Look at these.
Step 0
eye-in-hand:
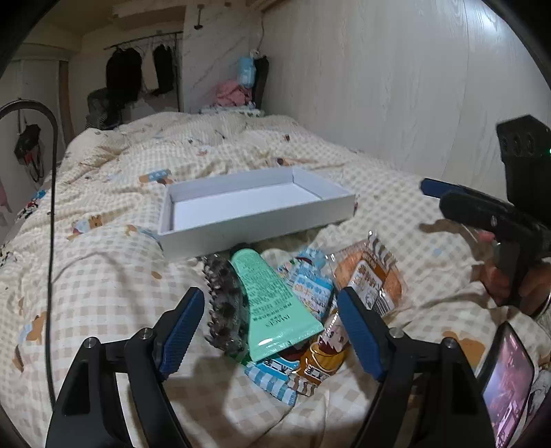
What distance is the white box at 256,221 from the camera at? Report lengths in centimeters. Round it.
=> The white box at 256,221 sits about 24 centimetres away.
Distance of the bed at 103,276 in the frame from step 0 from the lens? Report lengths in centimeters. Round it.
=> Approximately 13 centimetres.
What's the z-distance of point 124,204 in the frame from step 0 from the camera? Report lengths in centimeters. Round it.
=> 32 centimetres from the camera.
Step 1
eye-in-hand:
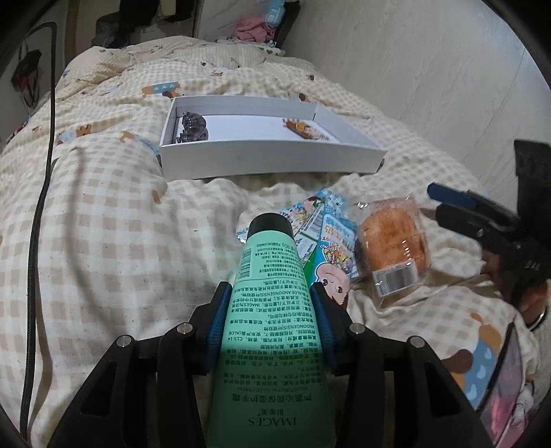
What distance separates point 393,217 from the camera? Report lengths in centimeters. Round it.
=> Somewhere near 15 centimetres.
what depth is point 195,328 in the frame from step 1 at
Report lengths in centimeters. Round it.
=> The depth is 8 centimetres.
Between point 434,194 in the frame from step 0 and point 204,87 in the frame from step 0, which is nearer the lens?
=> Point 434,194 in the frame from step 0 sits closer.
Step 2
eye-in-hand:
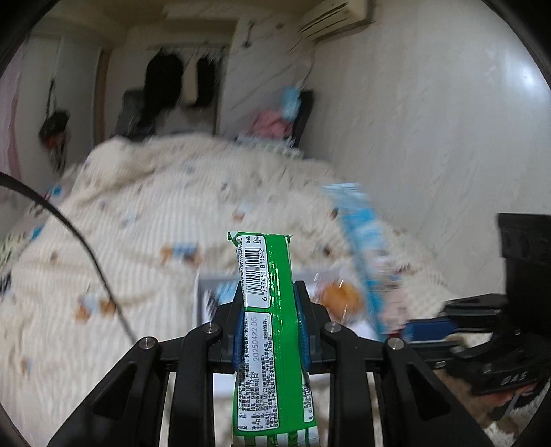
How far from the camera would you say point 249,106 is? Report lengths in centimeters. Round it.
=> Point 249,106 sits about 178 centimetres away.
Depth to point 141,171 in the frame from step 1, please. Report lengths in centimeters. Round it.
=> 13 centimetres or so.
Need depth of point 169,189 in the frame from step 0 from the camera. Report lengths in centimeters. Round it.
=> About 35 centimetres from the camera.
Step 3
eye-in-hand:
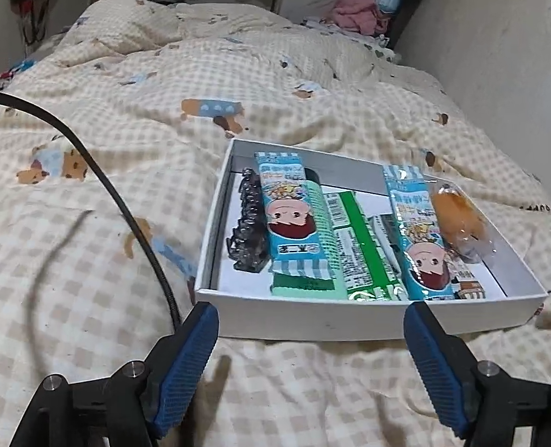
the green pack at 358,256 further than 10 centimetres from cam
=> yes
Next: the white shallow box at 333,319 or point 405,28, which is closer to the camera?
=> The white shallow box at 333,319, I think.
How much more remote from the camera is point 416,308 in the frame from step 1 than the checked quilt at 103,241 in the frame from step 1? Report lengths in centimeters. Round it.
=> Point 416,308 in the frame from step 1 is 6 centimetres farther back.
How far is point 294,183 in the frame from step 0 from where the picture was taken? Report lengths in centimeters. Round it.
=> Estimated at 44 centimetres.
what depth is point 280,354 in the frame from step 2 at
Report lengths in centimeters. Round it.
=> Depth: 8 centimetres.
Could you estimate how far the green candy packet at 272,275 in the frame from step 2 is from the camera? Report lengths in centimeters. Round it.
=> Approximately 11 centimetres.
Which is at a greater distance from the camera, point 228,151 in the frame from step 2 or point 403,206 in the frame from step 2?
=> Point 228,151 in the frame from step 2 sits farther back.
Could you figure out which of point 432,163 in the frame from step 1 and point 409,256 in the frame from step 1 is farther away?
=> It's point 432,163 in the frame from step 1.
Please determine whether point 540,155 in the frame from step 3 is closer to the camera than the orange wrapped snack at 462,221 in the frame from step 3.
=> no
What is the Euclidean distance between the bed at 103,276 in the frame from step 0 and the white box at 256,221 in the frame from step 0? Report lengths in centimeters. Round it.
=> Roughly 17 centimetres in a straight line.
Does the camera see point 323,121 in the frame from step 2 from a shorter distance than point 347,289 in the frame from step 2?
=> no
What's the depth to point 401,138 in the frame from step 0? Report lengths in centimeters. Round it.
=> I'd estimate 59 centimetres.
